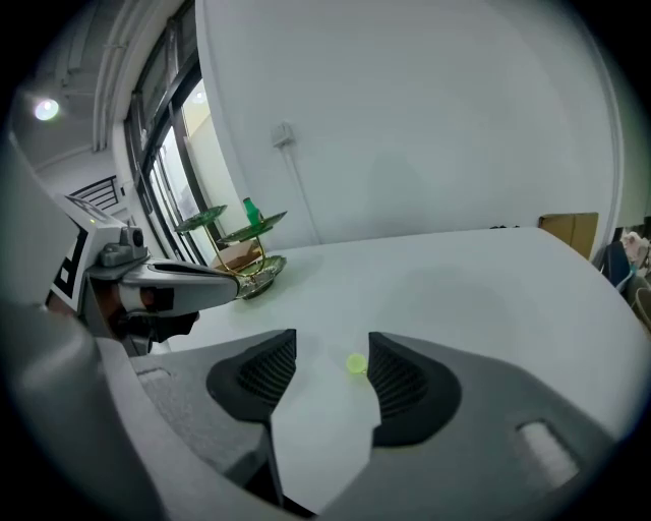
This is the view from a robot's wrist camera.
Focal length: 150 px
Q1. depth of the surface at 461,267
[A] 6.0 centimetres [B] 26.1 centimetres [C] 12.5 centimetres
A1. [B]

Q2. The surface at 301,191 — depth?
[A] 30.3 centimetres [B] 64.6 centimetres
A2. [B]

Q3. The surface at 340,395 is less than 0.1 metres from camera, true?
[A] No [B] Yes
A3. [A]

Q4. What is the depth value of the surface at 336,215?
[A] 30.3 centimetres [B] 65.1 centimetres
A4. [B]

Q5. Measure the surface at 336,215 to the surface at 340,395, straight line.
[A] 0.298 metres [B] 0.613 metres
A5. [B]

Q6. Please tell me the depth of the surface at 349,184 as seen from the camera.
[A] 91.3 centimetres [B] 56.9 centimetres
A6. [B]

